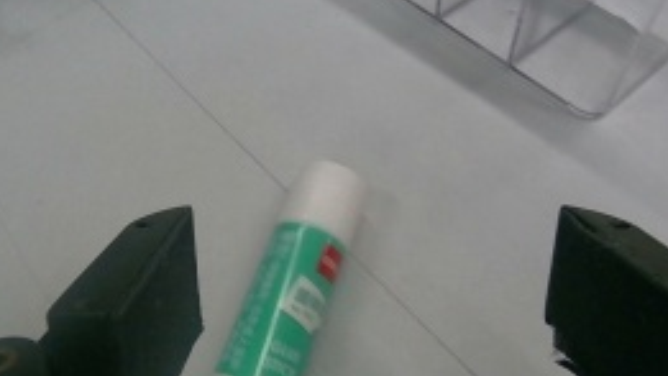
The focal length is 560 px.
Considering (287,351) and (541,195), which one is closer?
(287,351)

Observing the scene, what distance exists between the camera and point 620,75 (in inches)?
8.03

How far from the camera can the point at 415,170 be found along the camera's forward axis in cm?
21.5

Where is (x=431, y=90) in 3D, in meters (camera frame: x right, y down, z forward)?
(0.041, -0.041, 0.238)

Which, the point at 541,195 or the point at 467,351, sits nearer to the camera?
the point at 467,351

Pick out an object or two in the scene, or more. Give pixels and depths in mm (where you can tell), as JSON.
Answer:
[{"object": "green-and-white cylindrical glue stick", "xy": [285, 303], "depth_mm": 161}, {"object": "clear plastic divided organiser box", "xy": [564, 3]}]

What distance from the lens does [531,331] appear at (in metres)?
0.18

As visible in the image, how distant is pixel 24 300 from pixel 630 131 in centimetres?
23.7

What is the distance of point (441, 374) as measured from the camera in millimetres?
173

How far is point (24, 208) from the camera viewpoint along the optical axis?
0.22 meters

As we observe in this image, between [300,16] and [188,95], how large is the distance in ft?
0.22

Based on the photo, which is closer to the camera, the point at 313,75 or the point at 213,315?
the point at 213,315

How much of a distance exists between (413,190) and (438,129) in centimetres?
3.2

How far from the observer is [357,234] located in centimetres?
20.2

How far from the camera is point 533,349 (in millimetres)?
175

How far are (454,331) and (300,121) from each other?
0.346 ft

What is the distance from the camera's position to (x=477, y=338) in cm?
17.8

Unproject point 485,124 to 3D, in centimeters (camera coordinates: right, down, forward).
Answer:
(6.1, -2.5, 22.5)
